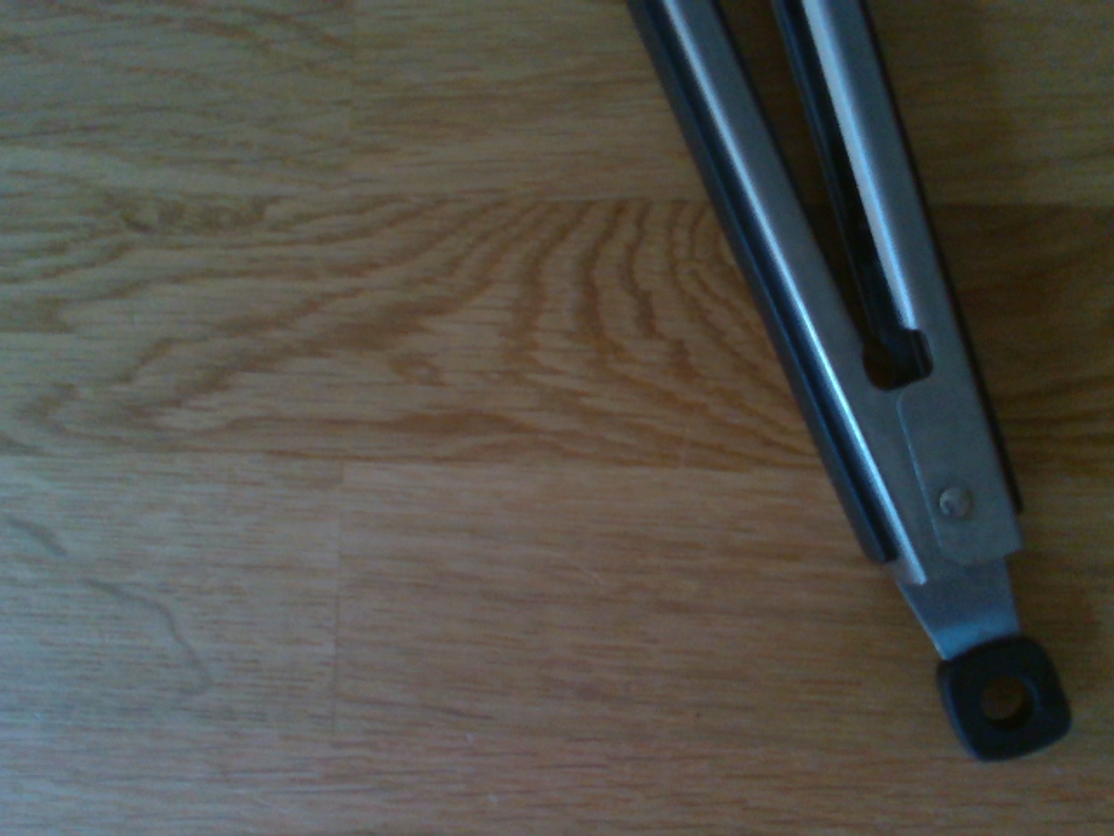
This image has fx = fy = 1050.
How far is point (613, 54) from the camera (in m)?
0.208
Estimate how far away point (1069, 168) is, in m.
0.205
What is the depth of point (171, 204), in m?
0.209
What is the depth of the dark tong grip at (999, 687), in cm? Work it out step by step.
Actual span: about 2.1 cm
Opposite edges: (982, 644), (1025, 753)
Span in pixels = sqrt((1025 - 982)^2 + (753 - 644)^2) = 117 px
Distance from the camera = focal length * actual span / span in pixels = 1050 * 2.1 / 117 = 18.8 cm
